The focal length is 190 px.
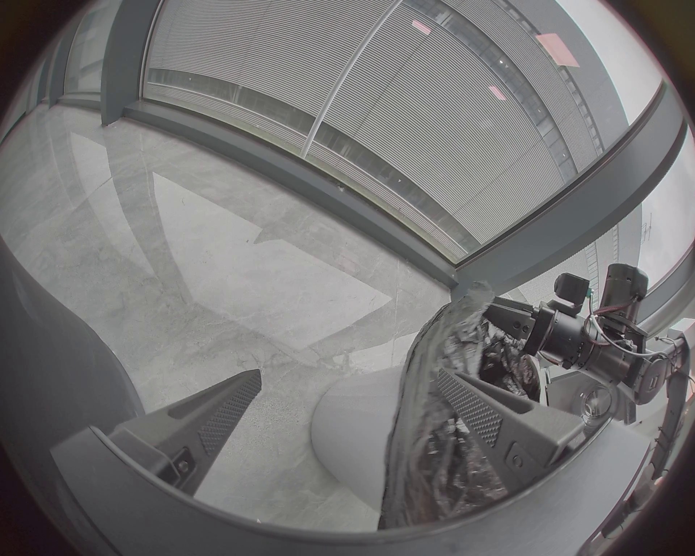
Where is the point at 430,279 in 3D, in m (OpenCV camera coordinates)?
(0.278, -0.001, 0.606)

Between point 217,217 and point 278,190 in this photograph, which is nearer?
point 217,217

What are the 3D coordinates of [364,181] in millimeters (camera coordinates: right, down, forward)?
(47, -283, 503)

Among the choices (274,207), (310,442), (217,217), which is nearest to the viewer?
(310,442)

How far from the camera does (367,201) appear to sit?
1.754 ft

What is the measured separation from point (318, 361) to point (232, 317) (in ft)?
0.53

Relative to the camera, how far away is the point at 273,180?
1.475 feet

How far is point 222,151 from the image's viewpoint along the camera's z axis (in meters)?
0.39

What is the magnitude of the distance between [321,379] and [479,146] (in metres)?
0.64

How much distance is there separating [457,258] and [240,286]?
2.262ft

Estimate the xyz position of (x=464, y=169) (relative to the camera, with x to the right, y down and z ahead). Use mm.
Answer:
(315, -297, 414)

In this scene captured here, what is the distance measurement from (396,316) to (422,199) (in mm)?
348

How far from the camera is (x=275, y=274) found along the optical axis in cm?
34.1

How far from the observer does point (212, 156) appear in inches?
14.99

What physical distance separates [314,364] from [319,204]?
39.5 centimetres

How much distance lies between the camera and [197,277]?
0.858ft

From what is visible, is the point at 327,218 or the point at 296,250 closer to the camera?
the point at 296,250

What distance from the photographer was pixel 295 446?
22.2 cm

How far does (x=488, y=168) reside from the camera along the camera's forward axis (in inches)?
15.29

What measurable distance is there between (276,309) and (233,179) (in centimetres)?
34.4

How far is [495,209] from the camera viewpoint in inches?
18.42

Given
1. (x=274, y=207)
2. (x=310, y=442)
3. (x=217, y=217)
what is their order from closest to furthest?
(x=310, y=442) → (x=217, y=217) → (x=274, y=207)

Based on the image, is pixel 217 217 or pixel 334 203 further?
pixel 334 203
